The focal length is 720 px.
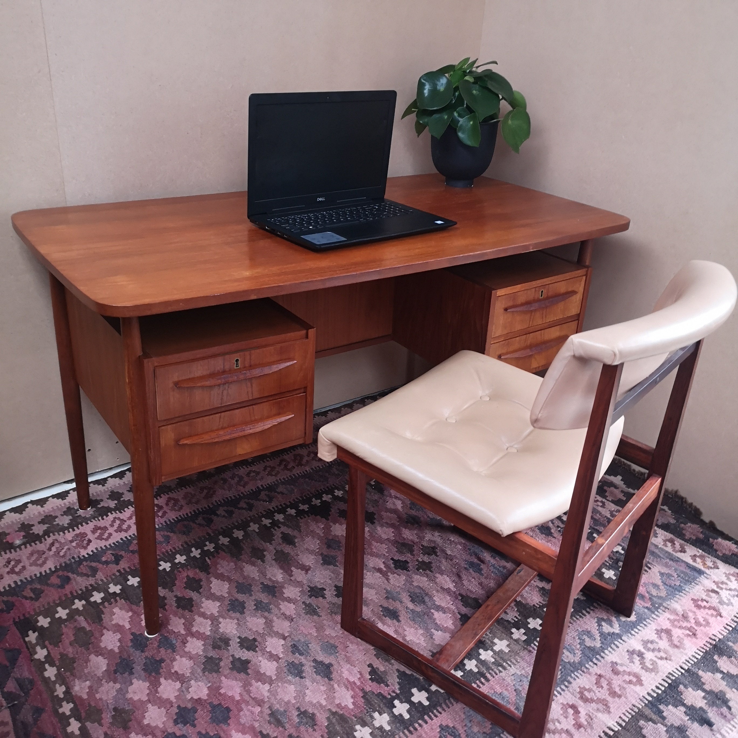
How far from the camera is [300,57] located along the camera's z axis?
70.2 inches

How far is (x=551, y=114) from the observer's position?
1.99 metres

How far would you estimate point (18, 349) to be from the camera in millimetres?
1635

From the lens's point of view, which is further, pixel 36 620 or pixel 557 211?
pixel 557 211

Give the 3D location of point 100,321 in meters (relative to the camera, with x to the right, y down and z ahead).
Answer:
(-0.49, -0.09, 1.33)

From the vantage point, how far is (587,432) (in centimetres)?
99

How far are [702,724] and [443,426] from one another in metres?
0.72

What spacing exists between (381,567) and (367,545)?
0.28ft

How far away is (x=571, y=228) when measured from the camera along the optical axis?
1.68 meters

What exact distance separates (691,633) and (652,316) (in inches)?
35.5

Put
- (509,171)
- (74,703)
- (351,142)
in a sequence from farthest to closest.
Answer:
(509,171)
(351,142)
(74,703)

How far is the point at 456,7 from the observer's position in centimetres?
202

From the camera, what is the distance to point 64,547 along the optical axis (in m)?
1.63

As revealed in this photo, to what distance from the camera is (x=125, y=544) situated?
165 centimetres

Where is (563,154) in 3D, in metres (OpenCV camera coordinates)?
(0.53, -0.59, 1.99)

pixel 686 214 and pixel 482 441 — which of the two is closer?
pixel 482 441

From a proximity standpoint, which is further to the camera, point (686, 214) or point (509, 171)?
point (509, 171)

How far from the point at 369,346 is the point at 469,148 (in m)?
0.64

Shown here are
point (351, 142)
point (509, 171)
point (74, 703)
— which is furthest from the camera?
point (509, 171)

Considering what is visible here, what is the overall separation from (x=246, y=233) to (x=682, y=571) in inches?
49.5

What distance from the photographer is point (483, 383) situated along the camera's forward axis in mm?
1496

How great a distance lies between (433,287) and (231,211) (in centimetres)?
53

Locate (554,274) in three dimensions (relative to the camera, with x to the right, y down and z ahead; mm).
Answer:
(444, -227, 1735)
